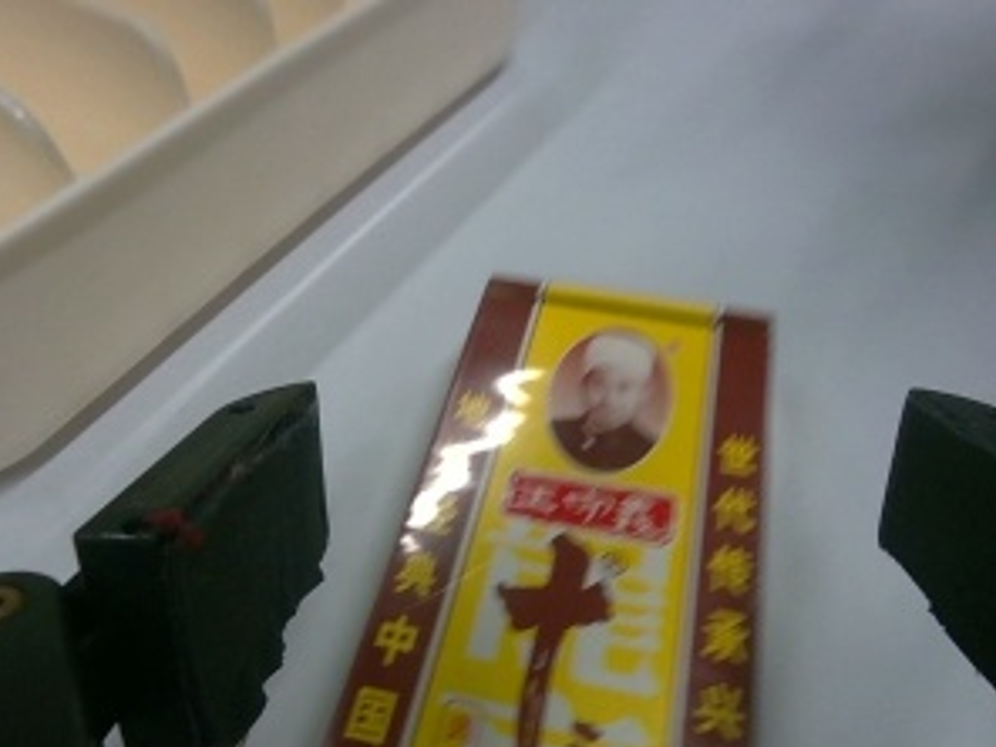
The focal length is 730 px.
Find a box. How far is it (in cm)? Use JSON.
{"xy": [550, 688], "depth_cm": 10.0}
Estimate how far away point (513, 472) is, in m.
0.12
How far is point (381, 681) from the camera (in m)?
0.10
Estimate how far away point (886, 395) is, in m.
0.16
